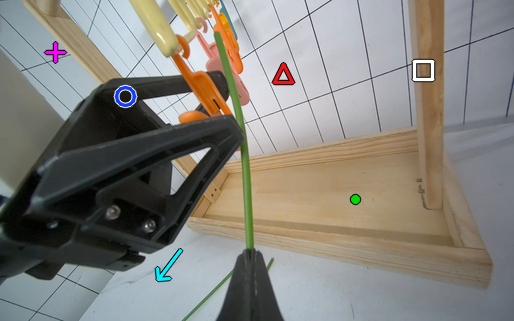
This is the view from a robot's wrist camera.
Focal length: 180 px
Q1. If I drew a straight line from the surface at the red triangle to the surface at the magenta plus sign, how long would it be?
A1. approx. 793 mm

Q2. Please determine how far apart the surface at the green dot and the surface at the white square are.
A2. approx. 233 mm

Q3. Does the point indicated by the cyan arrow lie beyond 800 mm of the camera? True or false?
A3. false

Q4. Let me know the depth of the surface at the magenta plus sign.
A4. approx. 622 mm

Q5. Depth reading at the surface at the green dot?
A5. approx. 347 mm

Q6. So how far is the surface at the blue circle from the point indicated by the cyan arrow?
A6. approx. 533 mm

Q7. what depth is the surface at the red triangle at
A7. approx. 445 mm

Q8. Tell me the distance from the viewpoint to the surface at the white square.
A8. approx. 173 mm

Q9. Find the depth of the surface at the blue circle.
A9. approx. 105 mm

